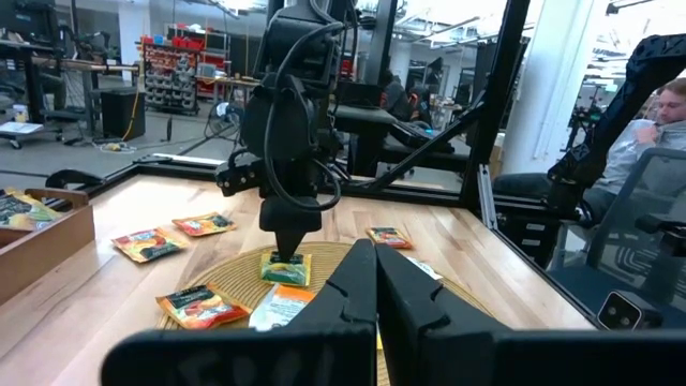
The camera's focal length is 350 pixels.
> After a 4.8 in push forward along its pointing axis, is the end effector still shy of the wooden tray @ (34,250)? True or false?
true
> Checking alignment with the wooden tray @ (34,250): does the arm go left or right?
left
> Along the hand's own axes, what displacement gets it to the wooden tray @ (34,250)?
left 13.5 in, down 4.9 in, forward 9.0 in
